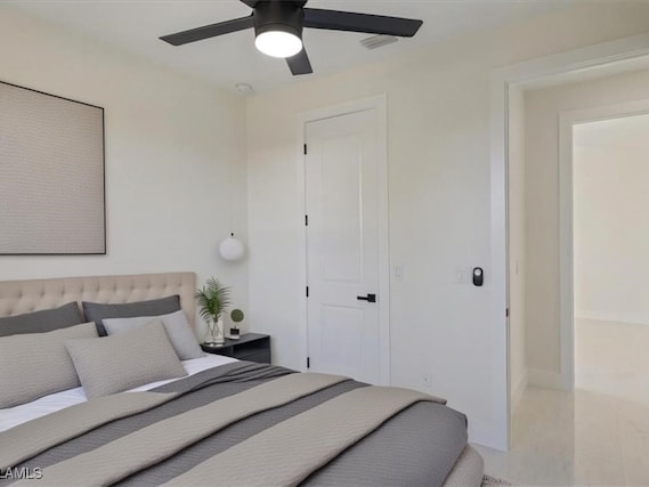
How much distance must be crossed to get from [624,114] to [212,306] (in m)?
3.84

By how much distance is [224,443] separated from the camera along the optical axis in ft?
4.83

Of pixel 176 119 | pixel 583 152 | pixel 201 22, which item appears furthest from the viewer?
pixel 583 152

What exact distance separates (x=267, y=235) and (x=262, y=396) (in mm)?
2232

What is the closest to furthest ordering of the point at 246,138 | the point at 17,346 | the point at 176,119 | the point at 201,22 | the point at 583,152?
1. the point at 17,346
2. the point at 201,22
3. the point at 176,119
4. the point at 246,138
5. the point at 583,152

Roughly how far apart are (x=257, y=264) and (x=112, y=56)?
200 cm

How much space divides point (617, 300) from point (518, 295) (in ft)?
13.7

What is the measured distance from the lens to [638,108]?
3600 millimetres

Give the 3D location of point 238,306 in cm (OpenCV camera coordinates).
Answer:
(-79, 58, 395)

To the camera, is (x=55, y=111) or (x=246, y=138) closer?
(x=55, y=111)

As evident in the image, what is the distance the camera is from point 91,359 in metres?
2.12

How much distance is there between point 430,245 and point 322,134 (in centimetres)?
135

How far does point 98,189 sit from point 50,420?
1.73 m

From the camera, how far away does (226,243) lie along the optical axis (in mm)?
3701

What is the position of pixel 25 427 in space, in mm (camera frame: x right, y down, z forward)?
(-1097, 674, 1587)

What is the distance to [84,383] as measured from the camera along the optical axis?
82.0 inches

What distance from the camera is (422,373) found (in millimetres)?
3122

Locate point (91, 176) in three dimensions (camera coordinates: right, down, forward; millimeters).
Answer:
(-1555, -450, 2884)

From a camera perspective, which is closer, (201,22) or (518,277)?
(201,22)

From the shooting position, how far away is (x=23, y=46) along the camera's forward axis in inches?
102

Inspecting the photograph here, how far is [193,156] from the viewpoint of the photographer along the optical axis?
11.8 feet

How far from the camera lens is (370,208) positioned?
336 cm

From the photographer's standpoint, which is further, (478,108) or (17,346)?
(478,108)
